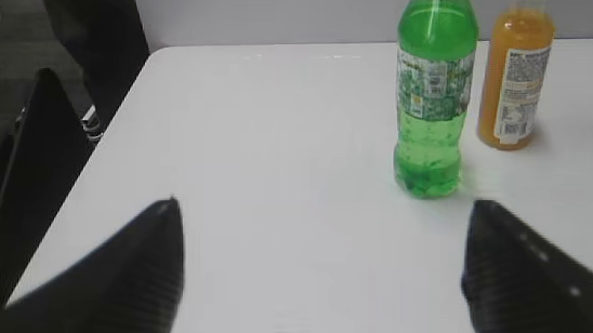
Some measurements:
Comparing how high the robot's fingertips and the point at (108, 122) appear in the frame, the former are lower.
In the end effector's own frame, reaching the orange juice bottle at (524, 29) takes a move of 7.0 inches right, 1.3 inches down and 13.9 inches forward.
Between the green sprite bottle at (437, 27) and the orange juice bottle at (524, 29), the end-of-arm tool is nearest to the green sprite bottle.
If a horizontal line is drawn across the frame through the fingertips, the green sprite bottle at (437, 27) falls above it.
